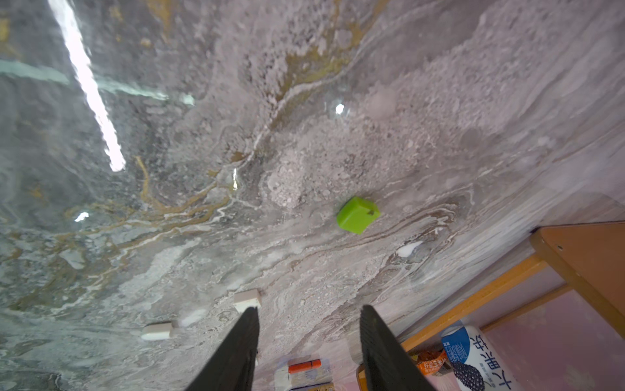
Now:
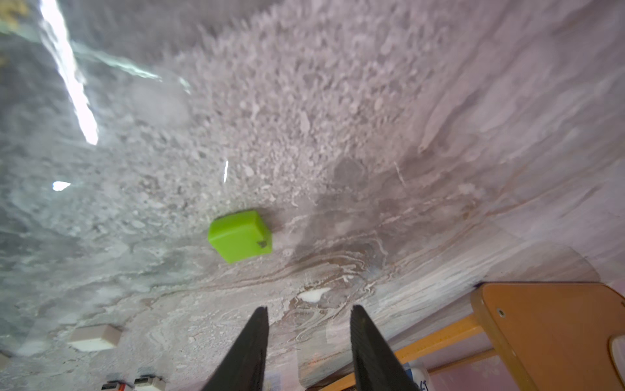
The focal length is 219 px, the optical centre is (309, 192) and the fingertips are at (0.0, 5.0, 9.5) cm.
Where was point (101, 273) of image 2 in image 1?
[279, 238]
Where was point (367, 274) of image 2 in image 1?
[453, 225]
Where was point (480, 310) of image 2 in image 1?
[542, 247]
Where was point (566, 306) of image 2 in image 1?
[613, 239]
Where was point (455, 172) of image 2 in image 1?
[538, 129]
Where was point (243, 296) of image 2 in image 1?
[359, 254]
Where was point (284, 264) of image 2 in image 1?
[400, 219]
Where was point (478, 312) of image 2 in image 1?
[540, 250]
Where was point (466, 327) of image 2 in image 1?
[529, 265]
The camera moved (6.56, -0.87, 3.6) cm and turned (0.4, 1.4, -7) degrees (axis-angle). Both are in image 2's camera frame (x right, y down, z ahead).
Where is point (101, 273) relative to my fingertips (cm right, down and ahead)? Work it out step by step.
Same point in image 1: (279, 238)
Lens distortion: small
With the camera's turn undone = (279, 238) rotated by (-0.4, -1.4, 7) degrees = (268, 235)
Disparity in x = 268 - 101 = 167 px
Pixels from centre = 268 - 309 = -41 px
Depth = (focal length * move right - pixels from centre * move ahead) / disparity = (219 * 6.56 - (-41) * 3.6) / 167 = (1436.64 - (-147.6)) / 167 = 1584.24 / 167 = 9.5 cm
Right of the camera: about -9.1 cm
Down from the camera: about 3.3 cm
From the fingertips = (right, down, depth) - fingertips = (-9.1, 3.3, 9.5) - (0.0, 5.0, 9.5) = (-9.1, -1.7, 0.0) cm
Between the fingers? no
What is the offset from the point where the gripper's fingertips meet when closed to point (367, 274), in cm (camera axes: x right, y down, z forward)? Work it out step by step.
Same point in image 1: (453, 225)
Lens distortion: small
With the camera's turn undone = (453, 225) rotated by (-0.4, -1.4, 7) degrees = (441, 243)
Disparity in x = 441 - 367 = 74 px
Pixels from centre = 441 - 309 = 132 px
Depth = (focal length * move right - pixels from centre * move ahead) / disparity = (219 * 6.56 - 132 * 3.6) / 74 = (1436.64 - 475.2) / 74 = 961.44 / 74 = 13.0 cm
Right of the camera: about 3.4 cm
Down from the camera: about 4.6 cm
From the fingertips = (right, down, depth) - fingertips = (3.4, 4.6, 13.0) - (0.0, 5.0, 9.5) = (3.4, -0.4, 3.5) cm
Between the fingers? no
